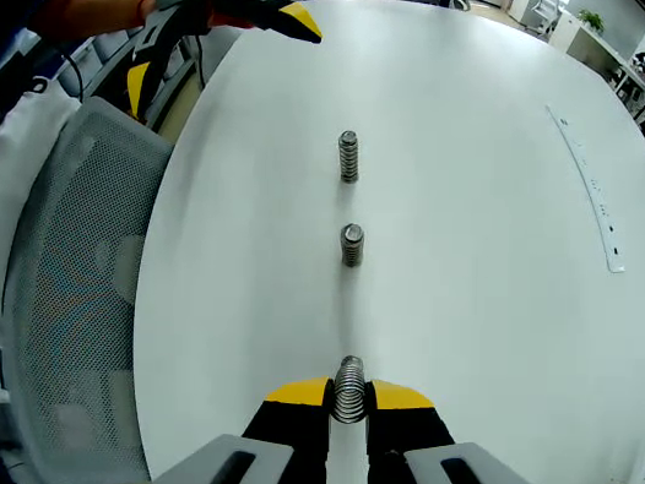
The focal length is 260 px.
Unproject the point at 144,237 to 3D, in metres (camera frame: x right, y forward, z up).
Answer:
(-0.226, 0.273, 0.010)

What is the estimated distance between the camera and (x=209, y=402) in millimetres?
184

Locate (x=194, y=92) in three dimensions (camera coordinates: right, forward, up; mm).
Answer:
(-962, 1525, 1111)

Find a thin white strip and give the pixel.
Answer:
(581, 175)

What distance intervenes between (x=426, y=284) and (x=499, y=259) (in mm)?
81

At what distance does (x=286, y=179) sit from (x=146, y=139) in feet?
0.70

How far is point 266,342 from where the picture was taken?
7.84 inches

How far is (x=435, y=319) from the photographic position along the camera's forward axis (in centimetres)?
19.2

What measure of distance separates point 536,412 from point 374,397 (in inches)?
8.50

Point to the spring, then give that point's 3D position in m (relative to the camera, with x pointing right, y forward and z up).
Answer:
(351, 387), at (0.011, 0.098, -0.062)

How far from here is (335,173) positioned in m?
0.25

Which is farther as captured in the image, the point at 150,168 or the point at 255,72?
the point at 255,72

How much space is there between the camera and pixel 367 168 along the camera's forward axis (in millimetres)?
246

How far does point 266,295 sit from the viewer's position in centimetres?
21.2

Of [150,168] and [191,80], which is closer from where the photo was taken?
[150,168]

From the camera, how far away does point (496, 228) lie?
21.2cm

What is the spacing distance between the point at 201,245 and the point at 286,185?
0.332ft

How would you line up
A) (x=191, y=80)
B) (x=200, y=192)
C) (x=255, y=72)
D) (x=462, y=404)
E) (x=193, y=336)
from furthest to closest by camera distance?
1. (x=191, y=80)
2. (x=255, y=72)
3. (x=200, y=192)
4. (x=193, y=336)
5. (x=462, y=404)

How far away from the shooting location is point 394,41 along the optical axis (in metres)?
0.34

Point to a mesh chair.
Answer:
[75, 287]
